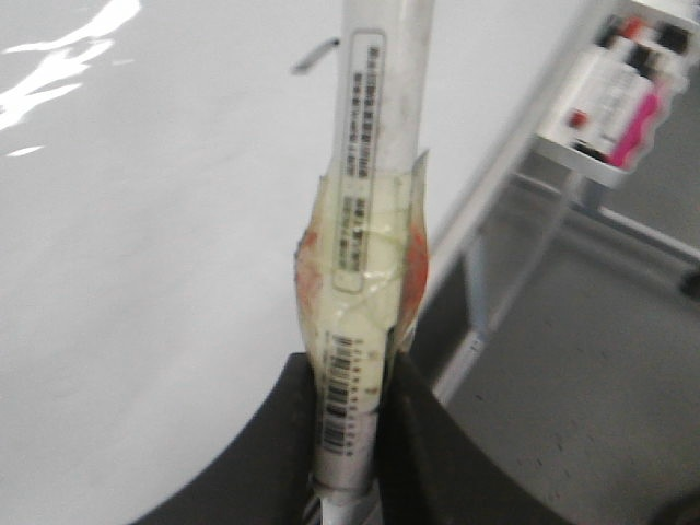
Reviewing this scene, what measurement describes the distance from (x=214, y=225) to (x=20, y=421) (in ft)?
0.34

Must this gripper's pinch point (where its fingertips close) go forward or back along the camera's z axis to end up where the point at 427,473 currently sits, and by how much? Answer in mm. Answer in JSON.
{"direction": "back", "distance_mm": 44}

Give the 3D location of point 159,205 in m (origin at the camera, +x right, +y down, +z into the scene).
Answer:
(-0.077, -0.014, 0.219)

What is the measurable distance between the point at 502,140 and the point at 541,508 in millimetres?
285

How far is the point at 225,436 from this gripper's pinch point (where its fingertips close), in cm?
15.4

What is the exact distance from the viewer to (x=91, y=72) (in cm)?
20.0

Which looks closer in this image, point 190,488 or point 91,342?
point 190,488

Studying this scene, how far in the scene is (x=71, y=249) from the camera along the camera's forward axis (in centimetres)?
20.3

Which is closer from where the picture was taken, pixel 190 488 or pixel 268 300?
pixel 190 488

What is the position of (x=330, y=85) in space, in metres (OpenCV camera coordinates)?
(-0.010, -0.073, 0.256)

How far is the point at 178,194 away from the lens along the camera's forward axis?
222 millimetres

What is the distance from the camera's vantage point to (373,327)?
0.10 metres

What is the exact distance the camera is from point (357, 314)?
0.309ft

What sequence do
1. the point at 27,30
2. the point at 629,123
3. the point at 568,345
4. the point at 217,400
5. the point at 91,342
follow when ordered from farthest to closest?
the point at 568,345
the point at 629,123
the point at 217,400
the point at 91,342
the point at 27,30

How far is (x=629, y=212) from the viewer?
120.1cm

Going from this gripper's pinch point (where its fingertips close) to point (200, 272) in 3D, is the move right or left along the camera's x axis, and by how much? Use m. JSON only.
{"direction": "left", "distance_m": 0.064}

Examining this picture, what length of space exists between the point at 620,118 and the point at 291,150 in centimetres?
37.5

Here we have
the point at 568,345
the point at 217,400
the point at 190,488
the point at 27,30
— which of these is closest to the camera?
the point at 190,488

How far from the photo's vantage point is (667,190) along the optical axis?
3.964 feet

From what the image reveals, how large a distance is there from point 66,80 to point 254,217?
89mm

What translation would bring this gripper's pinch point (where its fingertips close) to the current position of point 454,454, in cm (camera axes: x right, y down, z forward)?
(1.5, -0.3, -3.9)

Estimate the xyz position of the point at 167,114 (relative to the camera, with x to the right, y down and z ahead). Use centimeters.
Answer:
(-7.3, -5.0, 21.6)

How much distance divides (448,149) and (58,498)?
0.24 meters

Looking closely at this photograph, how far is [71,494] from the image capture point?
214 millimetres

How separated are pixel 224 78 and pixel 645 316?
110.0 centimetres

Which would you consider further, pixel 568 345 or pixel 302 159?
pixel 568 345

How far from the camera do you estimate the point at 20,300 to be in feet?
0.64
